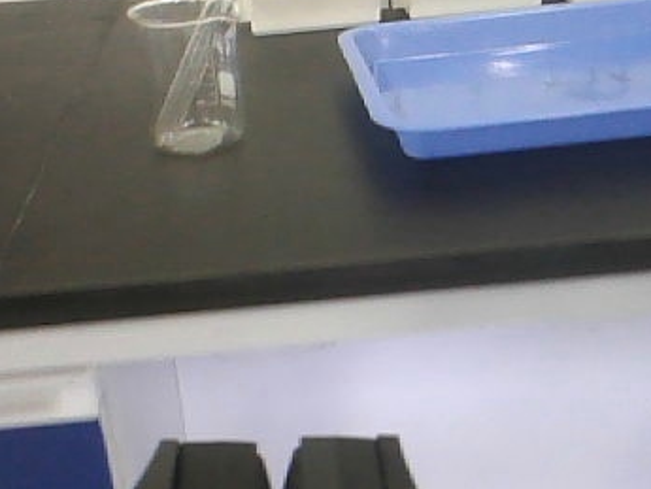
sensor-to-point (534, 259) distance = 51.9 cm
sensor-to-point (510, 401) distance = 102.5 cm
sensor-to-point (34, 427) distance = 56.8 cm
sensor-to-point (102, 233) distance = 56.1 cm
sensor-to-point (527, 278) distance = 52.5 cm
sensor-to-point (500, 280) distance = 52.5 cm
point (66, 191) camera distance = 62.0 cm
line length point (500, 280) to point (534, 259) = 2.2 cm
